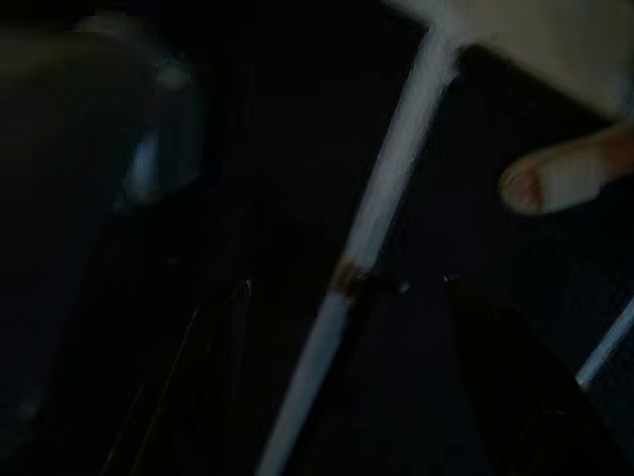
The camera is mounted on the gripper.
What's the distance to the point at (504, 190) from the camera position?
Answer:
Maybe 654 mm.
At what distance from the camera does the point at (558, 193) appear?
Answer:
The point at (558, 193) sits about 622 mm away.
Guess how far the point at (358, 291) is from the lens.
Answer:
It's roughly 674 mm from the lens.
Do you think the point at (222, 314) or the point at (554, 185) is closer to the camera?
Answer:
It looks like the point at (222, 314) is nearer.
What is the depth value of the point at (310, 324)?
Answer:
The camera is 687 mm from the point at (310, 324).
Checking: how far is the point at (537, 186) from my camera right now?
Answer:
Its depth is about 620 mm.
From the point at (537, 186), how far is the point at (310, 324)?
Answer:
Roughly 425 mm in a straight line.
